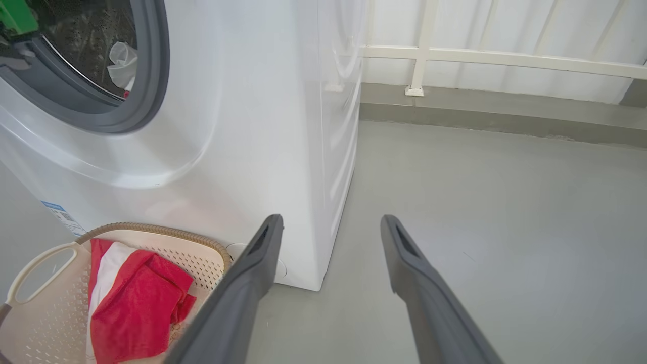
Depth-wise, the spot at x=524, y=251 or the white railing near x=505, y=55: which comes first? The spot at x=524, y=251, it seems.
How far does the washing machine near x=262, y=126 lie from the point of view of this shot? Depth: 240 millimeters.
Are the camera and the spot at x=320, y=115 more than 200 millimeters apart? Yes.
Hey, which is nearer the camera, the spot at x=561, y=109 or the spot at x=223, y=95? The spot at x=223, y=95 sits closer.
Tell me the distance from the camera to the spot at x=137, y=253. 419 millimeters.
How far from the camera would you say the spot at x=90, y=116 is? Depth: 315 millimeters.
